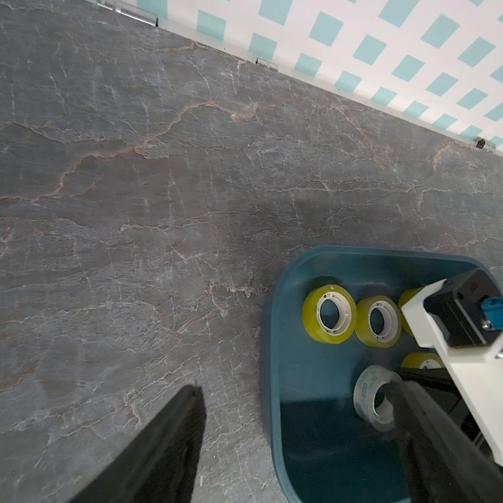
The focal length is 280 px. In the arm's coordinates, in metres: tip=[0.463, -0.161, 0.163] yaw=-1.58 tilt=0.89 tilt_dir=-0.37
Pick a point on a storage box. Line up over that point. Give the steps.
Storage box: pixel (275, 368)
Spot straight below the gripper: (219, 372)
Error right in the image ≈ 0.023 m
Error up in the image ≈ 0.004 m
Image right, in the arm's axes = (cos(yaw), sin(yaw)) = (cos(-1.58), sin(-1.58)) = (-0.009, -1.000)
Image up, in the arm's axes = (-sin(yaw), cos(yaw)) = (1.000, -0.009)
Move = error right × image right + error up × image up = 0.023 × (-0.009, -1.000) + 0.004 × (1.000, -0.009) = (0.004, -0.023) m
Goal = tip + move = (0.463, -0.161) + (0.004, -0.023) = (0.467, -0.184) m
Length of the move = √(0.004² + (-0.023)²) = 0.023 m
Lined up already (within 0.02 m)? 0.023 ≥ 0.02, so no
